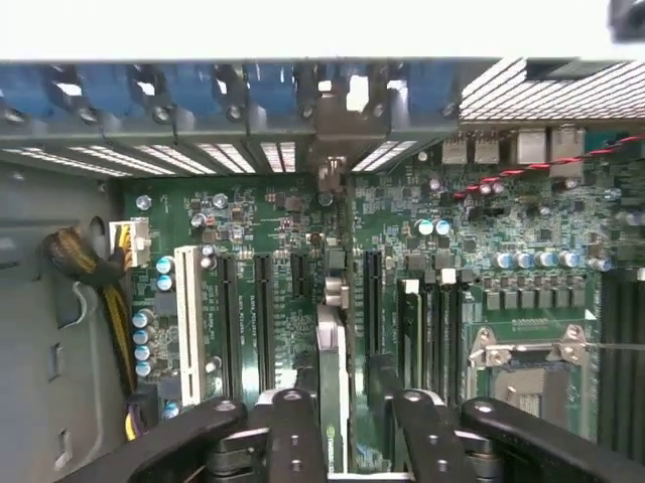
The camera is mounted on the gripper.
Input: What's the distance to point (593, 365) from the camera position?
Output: 9.4 inches
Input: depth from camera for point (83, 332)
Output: 7.3 inches
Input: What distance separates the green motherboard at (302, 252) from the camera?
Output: 8.8 inches
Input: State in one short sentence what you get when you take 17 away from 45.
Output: Taking 17 away from 45 leaves 28.
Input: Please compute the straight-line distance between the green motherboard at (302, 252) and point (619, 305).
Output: 7.6 inches
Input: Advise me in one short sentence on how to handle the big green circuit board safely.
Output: Ground yourself against static first, and avoid pressing on its components or bending it.
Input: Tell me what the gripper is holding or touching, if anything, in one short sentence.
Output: The gripper seems to be holding an upright green circuit card with a metal edge between its black fingers.
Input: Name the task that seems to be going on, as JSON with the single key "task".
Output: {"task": "inserting or removing a card in a computer"}
